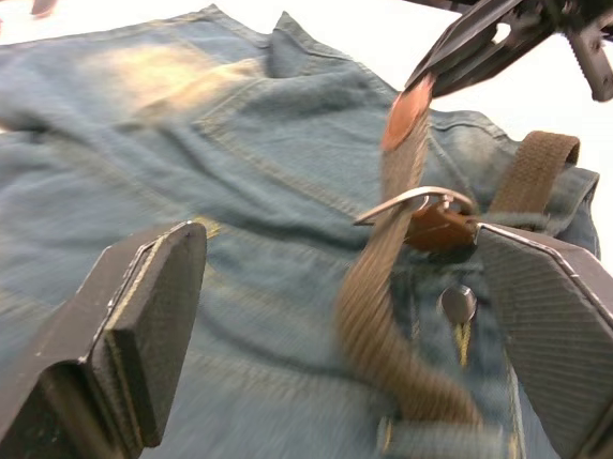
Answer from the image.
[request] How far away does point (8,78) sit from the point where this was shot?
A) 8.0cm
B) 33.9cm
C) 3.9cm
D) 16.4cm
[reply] B
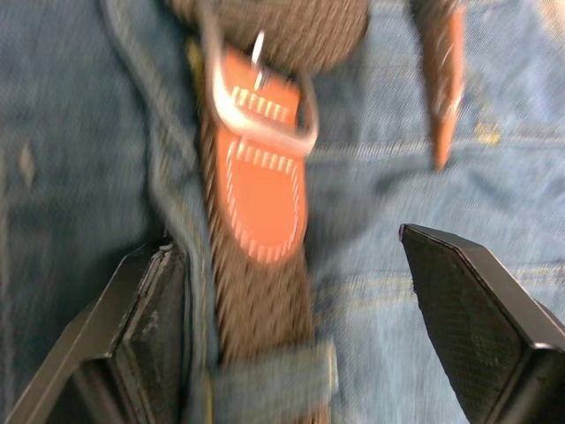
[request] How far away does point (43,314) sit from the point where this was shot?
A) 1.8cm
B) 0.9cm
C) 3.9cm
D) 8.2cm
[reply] D
